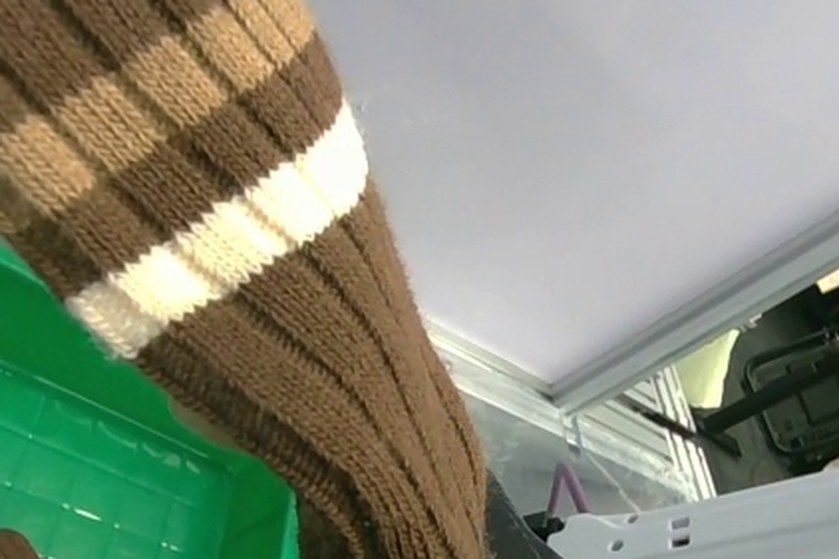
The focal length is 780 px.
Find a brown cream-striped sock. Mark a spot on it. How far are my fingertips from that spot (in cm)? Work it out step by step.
Where the fingertips would meet: pixel (441, 476), depth: about 14.9 cm
Brown cream-striped sock: pixel (110, 66), depth: about 5.0 cm
Forward = object depth - fingertip depth = 5.0 - 14.9 = -9.9 cm
Right of the fingertips: about -1.9 cm
Down from the fingertips: about -3.8 cm
Total distance = sqrt(forward^2 + right^2 + down^2) = sqrt((-9.9)^2 + (-1.9)^2 + (-3.8)^2) = 10.8 cm
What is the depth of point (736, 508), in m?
0.33
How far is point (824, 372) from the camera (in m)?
3.75
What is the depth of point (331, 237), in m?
0.06
